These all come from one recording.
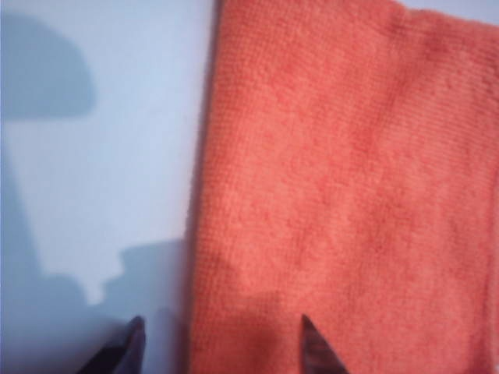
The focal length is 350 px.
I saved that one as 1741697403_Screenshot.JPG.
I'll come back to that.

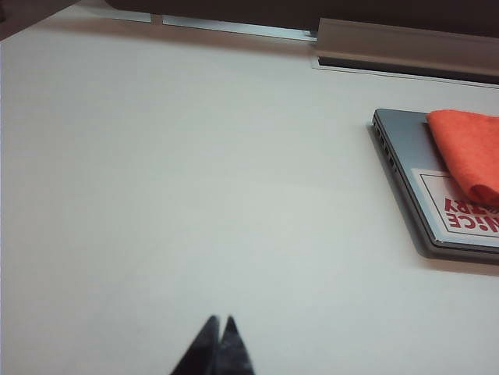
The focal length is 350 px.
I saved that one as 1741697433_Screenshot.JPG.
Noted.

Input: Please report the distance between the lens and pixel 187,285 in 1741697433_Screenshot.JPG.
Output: about 0.242 m
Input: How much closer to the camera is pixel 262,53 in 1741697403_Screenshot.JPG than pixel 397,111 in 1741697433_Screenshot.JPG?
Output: 0.328 m
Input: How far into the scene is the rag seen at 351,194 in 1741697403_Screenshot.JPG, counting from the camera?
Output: about 0.127 m
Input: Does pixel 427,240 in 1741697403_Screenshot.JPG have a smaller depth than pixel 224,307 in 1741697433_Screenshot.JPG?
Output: yes
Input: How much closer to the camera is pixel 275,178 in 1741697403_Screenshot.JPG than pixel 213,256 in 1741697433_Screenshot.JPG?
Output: 0.148 m
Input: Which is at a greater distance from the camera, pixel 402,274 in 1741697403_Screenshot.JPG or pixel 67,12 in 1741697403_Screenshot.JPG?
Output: pixel 402,274 in 1741697403_Screenshot.JPG
